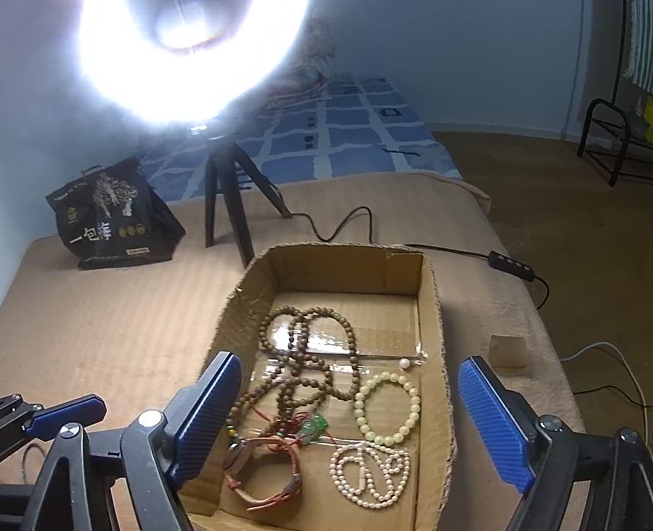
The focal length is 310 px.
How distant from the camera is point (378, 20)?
1.129 metres

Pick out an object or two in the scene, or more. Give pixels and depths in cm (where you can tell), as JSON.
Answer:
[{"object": "black printed bag", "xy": [109, 220], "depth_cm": 40.3}, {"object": "open cardboard box", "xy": [434, 323], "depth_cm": 24.1}, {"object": "long brown wooden bead strand", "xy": [303, 353]}, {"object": "pale green bead bracelet", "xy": [416, 404]}, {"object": "green pendant", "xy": [313, 425], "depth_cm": 23.5}, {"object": "red cord bracelet", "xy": [268, 496]}]

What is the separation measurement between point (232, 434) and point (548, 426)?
0.240 m

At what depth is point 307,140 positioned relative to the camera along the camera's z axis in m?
0.728

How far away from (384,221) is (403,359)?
0.724ft

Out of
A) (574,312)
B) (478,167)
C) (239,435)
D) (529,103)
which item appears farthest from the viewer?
(529,103)

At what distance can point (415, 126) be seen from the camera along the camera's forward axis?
0.744 metres

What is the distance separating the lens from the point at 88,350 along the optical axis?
322 millimetres

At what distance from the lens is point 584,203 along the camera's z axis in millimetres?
957

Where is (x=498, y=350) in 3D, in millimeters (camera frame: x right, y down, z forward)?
(157, 78, 250)

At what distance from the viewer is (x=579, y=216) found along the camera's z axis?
2.978 feet

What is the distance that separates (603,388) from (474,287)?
0.547 metres

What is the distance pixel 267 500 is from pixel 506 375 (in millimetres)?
231

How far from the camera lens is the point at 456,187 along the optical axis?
489 mm

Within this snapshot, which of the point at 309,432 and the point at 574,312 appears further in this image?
the point at 574,312

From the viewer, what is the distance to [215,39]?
229mm

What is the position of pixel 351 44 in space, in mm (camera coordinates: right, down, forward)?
(102, -1052, 1226)

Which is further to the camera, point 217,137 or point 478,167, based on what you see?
point 478,167
